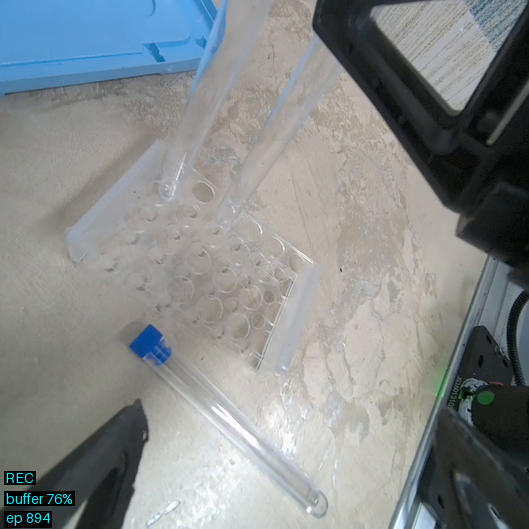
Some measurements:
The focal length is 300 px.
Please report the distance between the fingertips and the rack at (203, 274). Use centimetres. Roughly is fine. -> It measures 13 cm.
